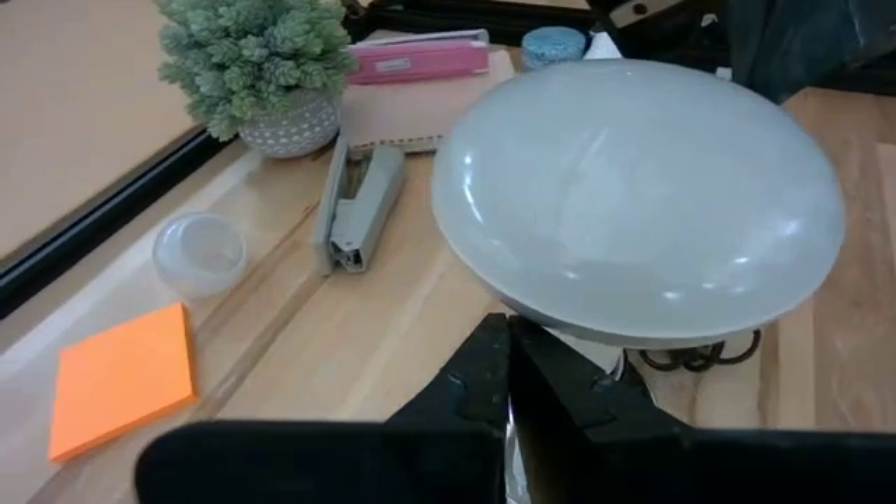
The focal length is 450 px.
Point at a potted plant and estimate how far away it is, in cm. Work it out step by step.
Position in the image: (259, 63)
Edge pixels: (161, 78), (345, 78)
Apparent span = 345 − 161 = 184 px
True span ≈ 13.8 cm
Depth = focal length × true span ÷ apparent span = 450 × 13.8 ÷ 184 = 33.8 cm
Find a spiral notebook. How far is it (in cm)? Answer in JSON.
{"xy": [396, 114], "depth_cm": 42.9}
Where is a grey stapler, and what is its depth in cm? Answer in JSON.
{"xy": [361, 186], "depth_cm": 33.8}
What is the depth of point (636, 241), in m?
0.093
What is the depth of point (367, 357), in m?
0.272
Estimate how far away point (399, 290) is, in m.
0.304
